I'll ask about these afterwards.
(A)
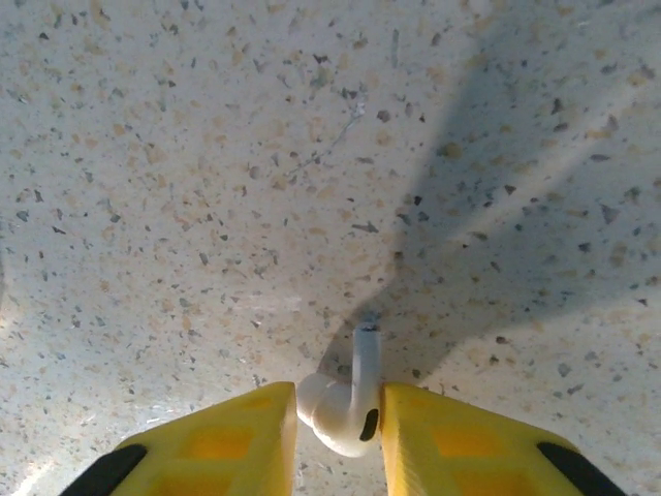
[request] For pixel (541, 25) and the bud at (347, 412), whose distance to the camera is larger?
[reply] the bud at (347, 412)
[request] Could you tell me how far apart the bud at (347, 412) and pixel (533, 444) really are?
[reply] ~4 cm
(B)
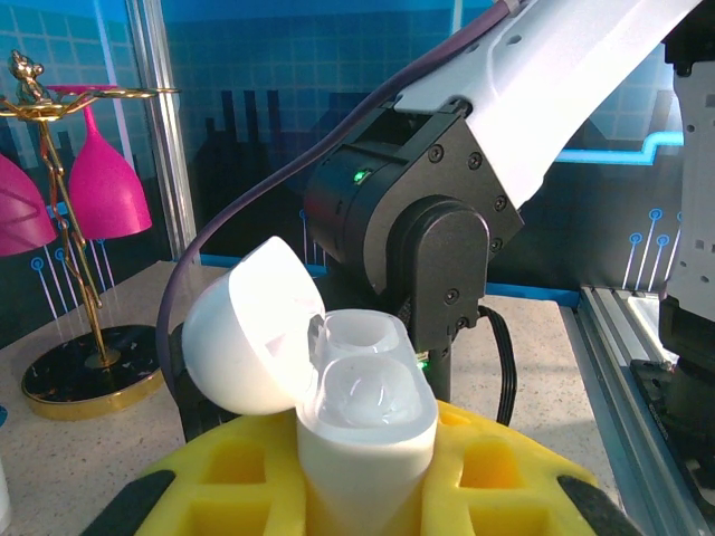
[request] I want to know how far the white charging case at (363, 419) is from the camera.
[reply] ~6 cm
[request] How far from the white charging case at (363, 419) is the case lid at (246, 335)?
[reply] ~2 cm
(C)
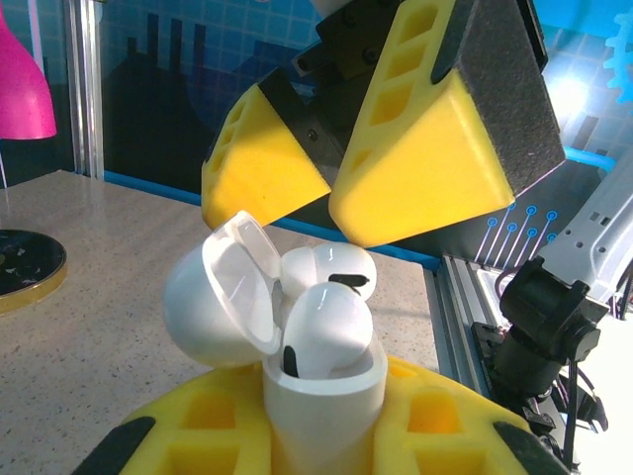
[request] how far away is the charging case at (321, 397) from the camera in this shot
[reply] ~6 cm
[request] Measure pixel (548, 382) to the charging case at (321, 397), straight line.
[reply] ~46 cm
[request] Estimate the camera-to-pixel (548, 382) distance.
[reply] ~41 cm
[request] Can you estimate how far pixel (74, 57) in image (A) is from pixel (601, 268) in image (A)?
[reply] ~12 cm
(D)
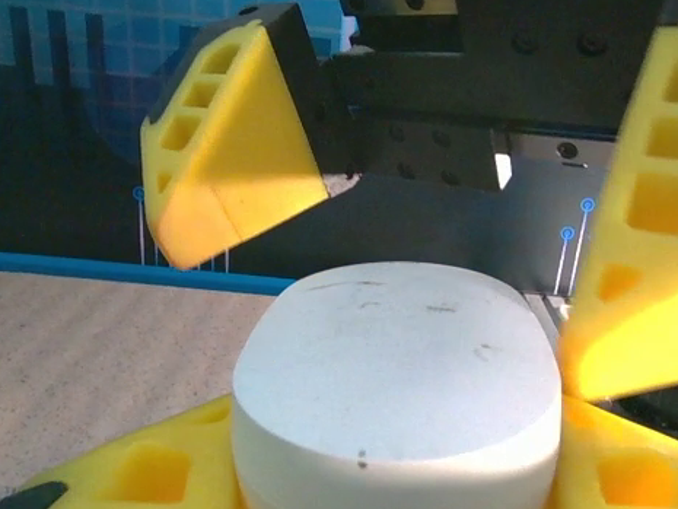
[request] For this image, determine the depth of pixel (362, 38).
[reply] ~17 cm
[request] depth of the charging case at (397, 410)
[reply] ~6 cm
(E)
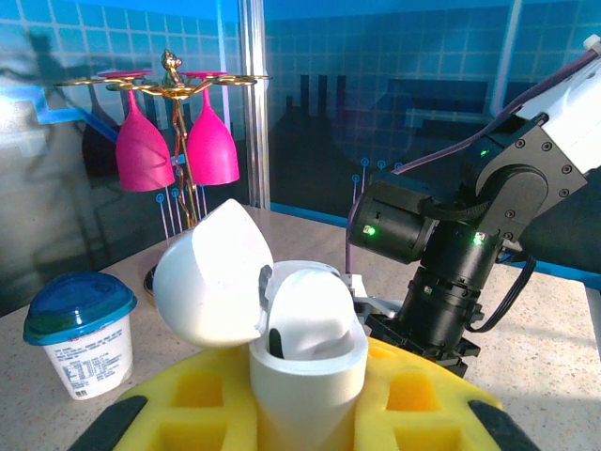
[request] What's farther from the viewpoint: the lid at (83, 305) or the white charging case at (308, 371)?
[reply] the lid
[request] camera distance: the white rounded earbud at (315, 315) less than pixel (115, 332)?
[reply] yes
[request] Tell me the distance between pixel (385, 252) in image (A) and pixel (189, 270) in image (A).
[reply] ~5 cm
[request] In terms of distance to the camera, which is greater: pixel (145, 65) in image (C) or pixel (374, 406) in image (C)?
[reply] pixel (145, 65) in image (C)
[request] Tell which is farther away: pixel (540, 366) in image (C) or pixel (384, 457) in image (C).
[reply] pixel (540, 366) in image (C)
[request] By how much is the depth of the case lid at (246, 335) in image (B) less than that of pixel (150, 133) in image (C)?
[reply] 69 cm
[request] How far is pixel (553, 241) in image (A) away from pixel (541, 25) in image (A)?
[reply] ~4 cm
